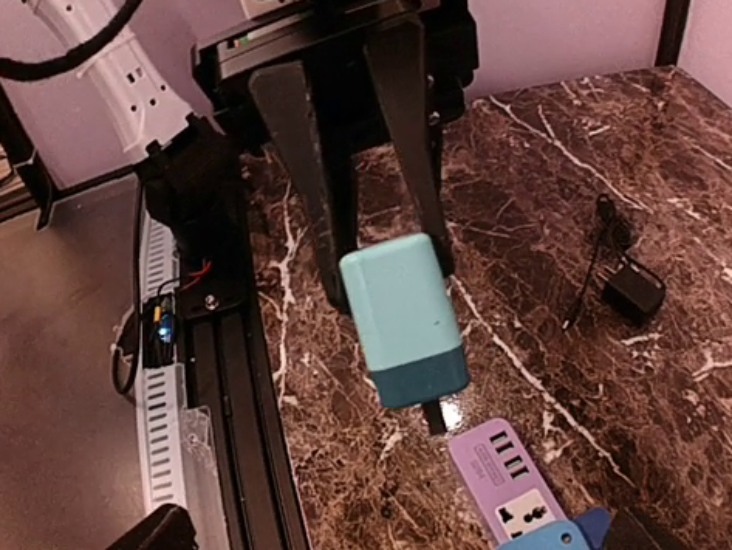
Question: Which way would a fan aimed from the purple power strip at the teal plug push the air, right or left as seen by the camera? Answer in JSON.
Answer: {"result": "left"}

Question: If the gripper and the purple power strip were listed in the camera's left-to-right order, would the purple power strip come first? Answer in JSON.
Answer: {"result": "no"}

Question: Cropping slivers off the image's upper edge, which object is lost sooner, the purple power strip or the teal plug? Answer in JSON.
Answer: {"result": "the teal plug"}

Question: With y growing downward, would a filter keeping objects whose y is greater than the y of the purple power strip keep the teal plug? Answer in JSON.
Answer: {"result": "no"}

